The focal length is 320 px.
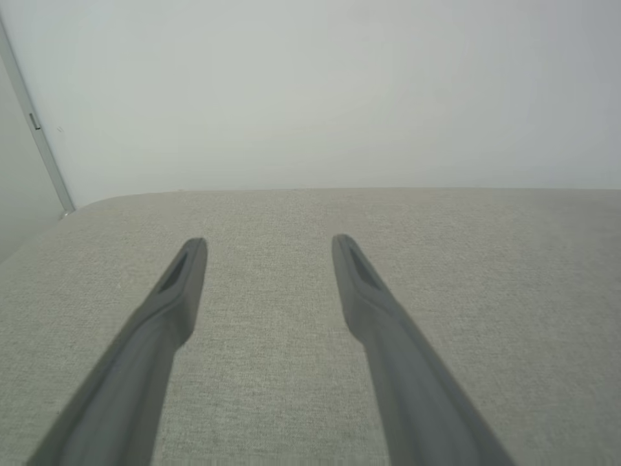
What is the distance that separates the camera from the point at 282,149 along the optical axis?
0.664 metres

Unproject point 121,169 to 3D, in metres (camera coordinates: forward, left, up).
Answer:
(0.690, 0.433, 0.146)

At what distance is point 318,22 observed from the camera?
1.791 feet

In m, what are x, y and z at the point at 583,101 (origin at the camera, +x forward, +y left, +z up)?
(0.614, -0.519, 0.251)

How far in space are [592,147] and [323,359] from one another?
755 mm

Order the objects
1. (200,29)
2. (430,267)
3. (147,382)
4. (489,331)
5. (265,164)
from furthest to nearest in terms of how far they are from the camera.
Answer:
(265,164), (200,29), (430,267), (489,331), (147,382)

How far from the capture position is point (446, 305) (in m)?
0.278

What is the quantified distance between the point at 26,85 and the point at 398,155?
2.586 ft

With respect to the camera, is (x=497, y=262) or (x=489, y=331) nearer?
(x=489, y=331)

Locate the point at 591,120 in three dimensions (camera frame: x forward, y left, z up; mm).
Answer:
(632, -549, 221)

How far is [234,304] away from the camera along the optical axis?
10.95 inches

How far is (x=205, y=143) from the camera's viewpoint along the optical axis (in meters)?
0.658

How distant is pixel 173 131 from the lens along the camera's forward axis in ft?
2.114

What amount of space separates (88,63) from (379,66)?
56.3 cm

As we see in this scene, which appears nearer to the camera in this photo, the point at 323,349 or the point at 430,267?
the point at 323,349

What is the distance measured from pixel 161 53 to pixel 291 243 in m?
0.484

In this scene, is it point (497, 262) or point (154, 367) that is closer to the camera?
point (154, 367)

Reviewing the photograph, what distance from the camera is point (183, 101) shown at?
613 millimetres

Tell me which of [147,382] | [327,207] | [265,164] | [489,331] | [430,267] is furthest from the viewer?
[265,164]

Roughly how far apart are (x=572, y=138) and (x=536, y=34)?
22.5cm

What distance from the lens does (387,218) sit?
1.337ft

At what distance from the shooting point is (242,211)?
0.438m

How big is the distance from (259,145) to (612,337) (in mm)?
593
